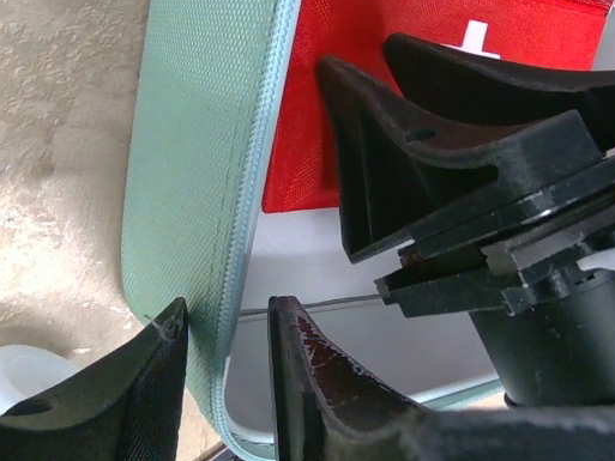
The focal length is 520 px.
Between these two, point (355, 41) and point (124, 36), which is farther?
point (355, 41)

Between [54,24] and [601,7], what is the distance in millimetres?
260

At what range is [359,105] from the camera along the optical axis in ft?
0.58

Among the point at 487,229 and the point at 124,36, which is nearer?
the point at 487,229

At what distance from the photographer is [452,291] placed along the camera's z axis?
140 millimetres

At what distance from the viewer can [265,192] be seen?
0.671 ft

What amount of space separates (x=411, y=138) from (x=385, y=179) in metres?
0.03

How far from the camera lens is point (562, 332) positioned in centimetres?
13.2

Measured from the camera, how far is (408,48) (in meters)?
0.20

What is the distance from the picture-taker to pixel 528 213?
10.5 centimetres

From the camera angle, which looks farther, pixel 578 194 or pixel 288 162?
pixel 288 162

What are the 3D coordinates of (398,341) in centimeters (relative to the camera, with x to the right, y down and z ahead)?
(3.8, 4.7, 22.3)

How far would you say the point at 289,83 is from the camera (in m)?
0.19

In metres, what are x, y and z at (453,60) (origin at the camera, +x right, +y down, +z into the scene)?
(0.050, -0.059, 0.182)

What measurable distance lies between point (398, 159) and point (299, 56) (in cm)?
5.7

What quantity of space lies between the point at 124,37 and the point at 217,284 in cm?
9.6

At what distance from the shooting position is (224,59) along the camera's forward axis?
12.3 cm

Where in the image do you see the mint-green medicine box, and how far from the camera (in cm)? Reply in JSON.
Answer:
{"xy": [199, 108], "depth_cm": 13.4}
